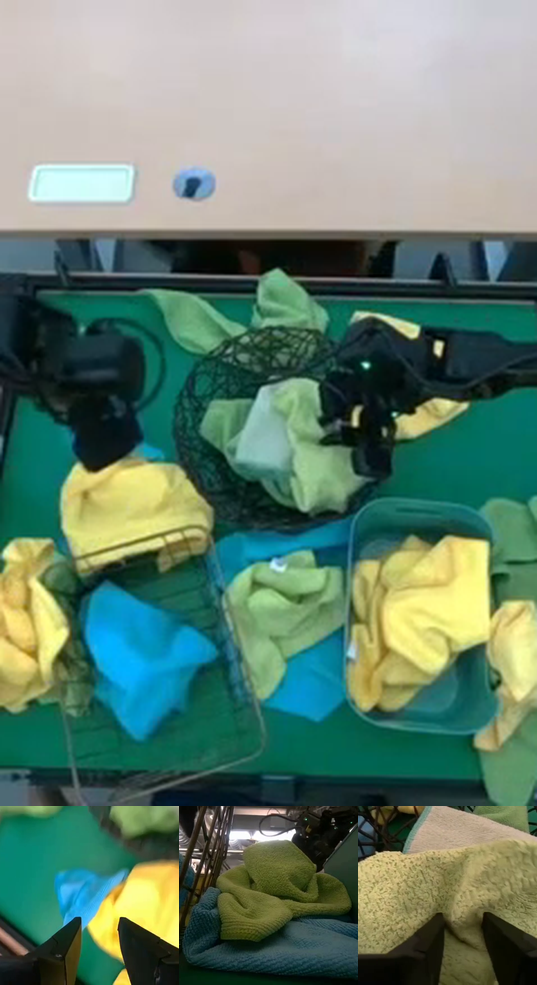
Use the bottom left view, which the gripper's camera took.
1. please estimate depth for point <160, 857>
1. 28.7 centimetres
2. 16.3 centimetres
1
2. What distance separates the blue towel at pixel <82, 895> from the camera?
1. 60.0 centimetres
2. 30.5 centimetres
2
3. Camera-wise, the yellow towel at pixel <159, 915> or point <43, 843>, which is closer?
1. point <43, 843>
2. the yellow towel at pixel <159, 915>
2
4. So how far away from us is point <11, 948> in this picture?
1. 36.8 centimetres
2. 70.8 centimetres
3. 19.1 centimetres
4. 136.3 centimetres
1
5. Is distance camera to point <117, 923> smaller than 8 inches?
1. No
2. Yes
1
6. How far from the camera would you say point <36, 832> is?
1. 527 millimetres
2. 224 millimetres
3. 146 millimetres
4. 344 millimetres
4
